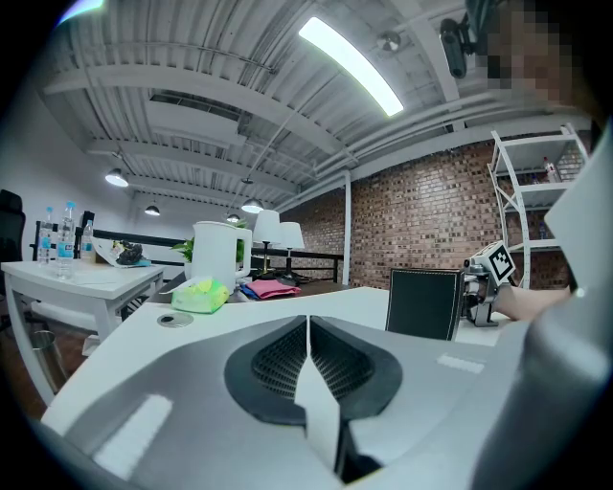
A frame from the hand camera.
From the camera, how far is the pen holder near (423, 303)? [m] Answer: 0.149 m.
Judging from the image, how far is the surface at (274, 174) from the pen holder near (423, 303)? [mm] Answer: 4210 mm.
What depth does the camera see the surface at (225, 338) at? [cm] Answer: 6.6 cm.
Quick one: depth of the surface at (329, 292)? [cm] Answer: 56.5 cm.
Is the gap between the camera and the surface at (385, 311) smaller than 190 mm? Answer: No.
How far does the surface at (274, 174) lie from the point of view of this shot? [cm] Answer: 369.9 cm.
